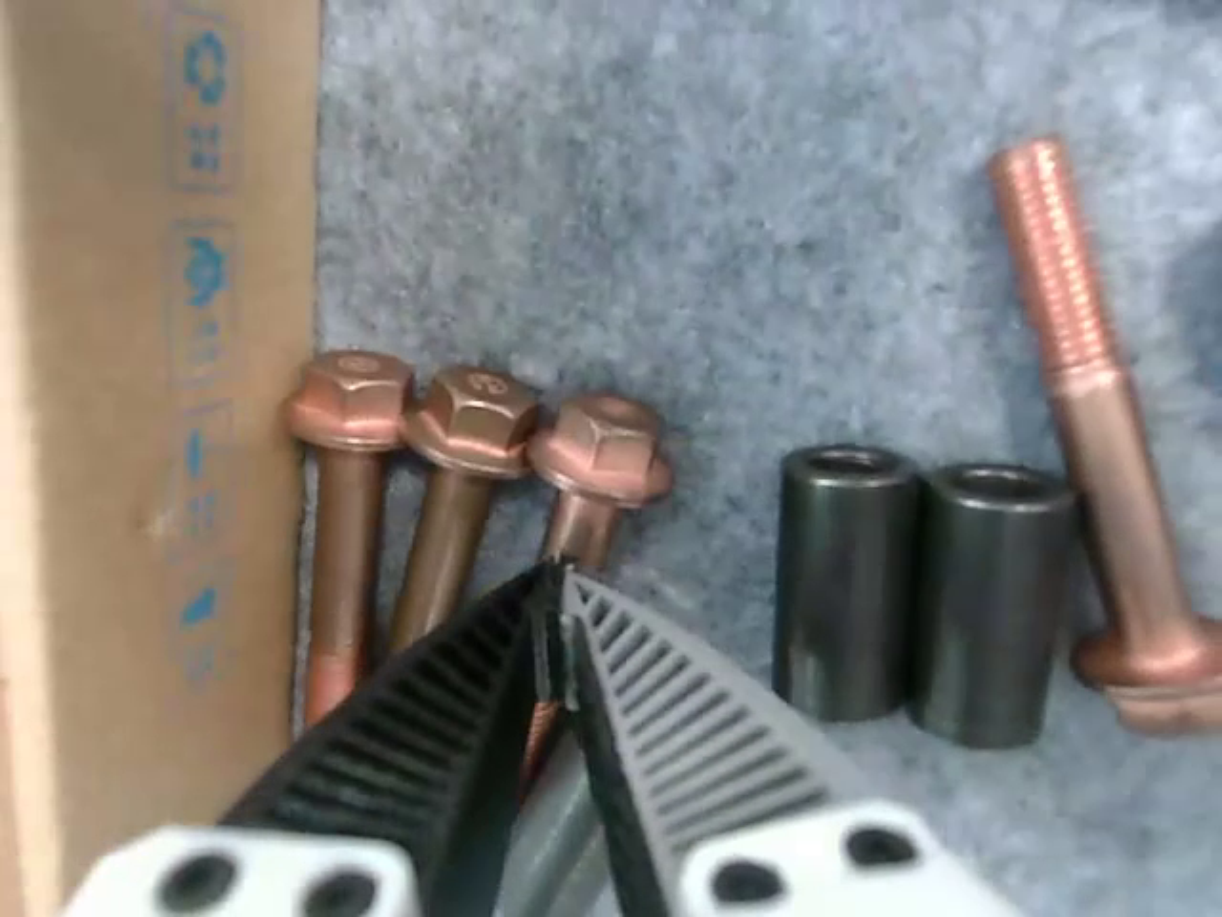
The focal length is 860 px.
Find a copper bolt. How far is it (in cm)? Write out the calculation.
Position in the image: (1156, 660)
Edges: (1063, 147), (1162, 732)
Apparent size = √((1162 - 1063)² + (732 - 147)²) = 593 px
True size ≈ 7.2 cm
Depth = focal length · true size / apparent size = 860 · 7.2 / 593 = 10.4 cm
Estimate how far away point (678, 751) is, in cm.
9.0
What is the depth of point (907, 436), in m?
0.118
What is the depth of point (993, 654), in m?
0.108
